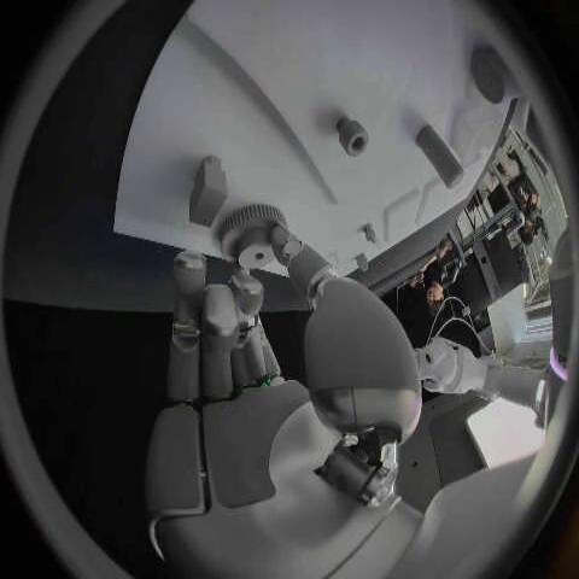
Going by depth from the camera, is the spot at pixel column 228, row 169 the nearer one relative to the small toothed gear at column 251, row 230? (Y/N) Y
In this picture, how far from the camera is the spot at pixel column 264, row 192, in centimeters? It's about 10.4 centimeters away.
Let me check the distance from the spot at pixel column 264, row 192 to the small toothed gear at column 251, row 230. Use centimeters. Somewhere around 2.5 centimeters.
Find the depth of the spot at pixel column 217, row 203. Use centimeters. 6.7 centimeters or so.
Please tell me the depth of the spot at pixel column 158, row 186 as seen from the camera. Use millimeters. Estimated at 69 millimeters.
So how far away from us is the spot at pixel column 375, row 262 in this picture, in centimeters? Somewhere near 37.4 centimeters.
